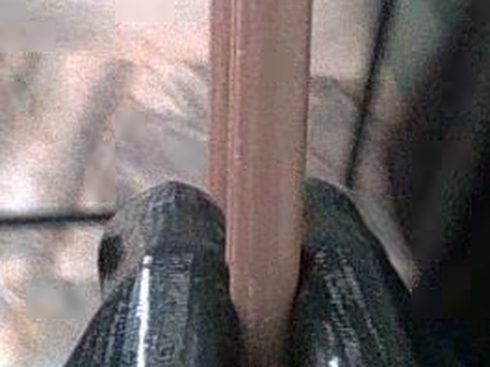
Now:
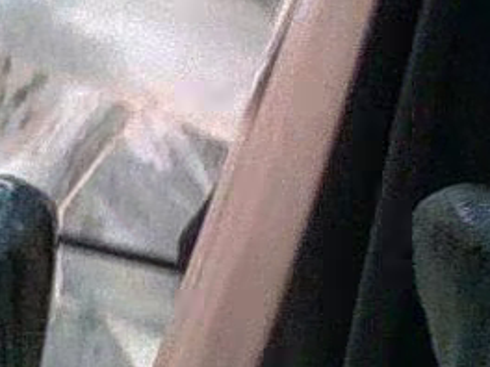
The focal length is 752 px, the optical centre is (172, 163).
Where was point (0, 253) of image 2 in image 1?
on the gripper
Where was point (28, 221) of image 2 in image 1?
on the gripper
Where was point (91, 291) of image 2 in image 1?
hidden
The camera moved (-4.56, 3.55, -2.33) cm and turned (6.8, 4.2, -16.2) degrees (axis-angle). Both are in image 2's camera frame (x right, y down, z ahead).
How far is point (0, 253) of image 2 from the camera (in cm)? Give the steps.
In image 1: it moves with the camera, so can't triangulate
Depth ≈ 7.7 cm
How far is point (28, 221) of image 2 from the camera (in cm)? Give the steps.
In image 1: it moves with the camera, so can't triangulate
Depth ≈ 8.8 cm
